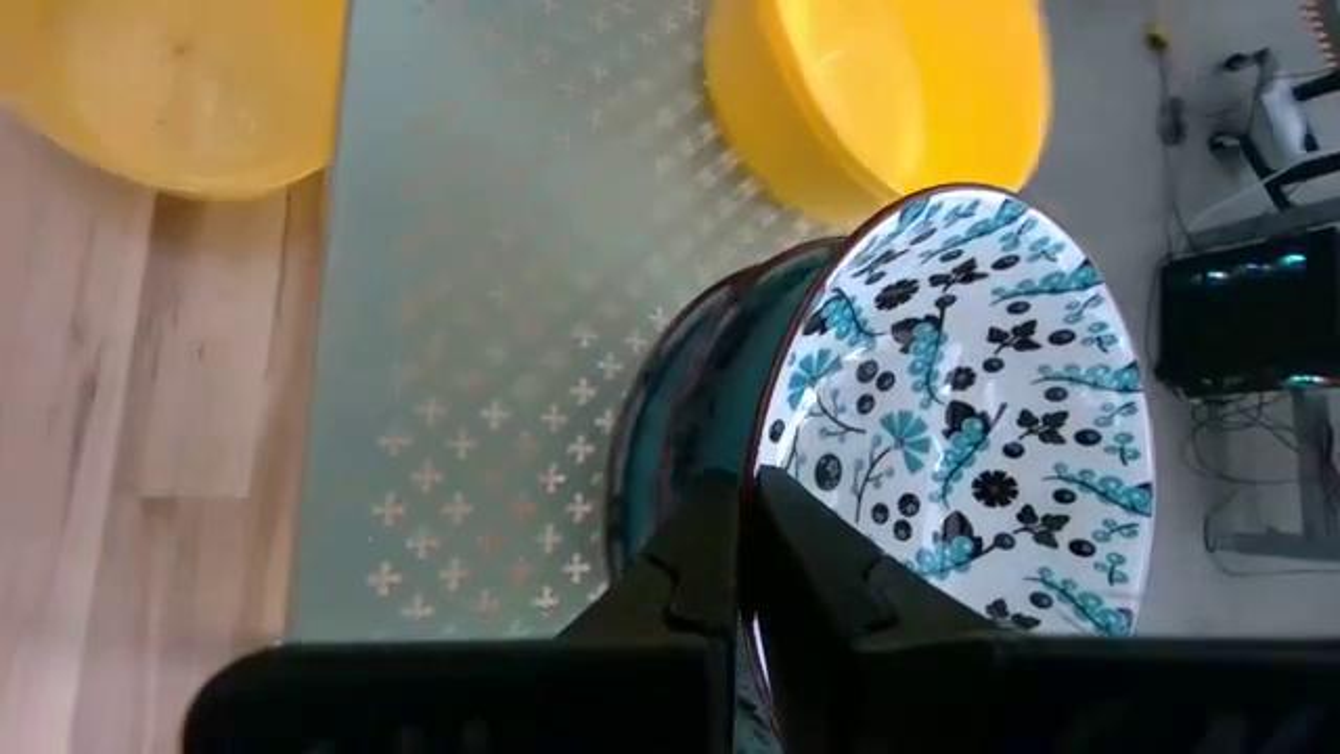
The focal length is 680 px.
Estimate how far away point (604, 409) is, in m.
0.185
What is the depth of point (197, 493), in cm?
26.2
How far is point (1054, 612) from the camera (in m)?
0.157
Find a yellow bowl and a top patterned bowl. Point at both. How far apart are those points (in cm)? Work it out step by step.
Yellow bowl: at (882, 95), depth ≈ 24.3 cm
Top patterned bowl: at (951, 417), depth ≈ 17.1 cm
Gap across the image ≈ 11.2 cm
Depth gap = 24.3 − 17.1 = 7.2 cm
Total distance = √(gap across the image² + depth gap²) = √(11.2² + 7.2²) = 13.3 cm
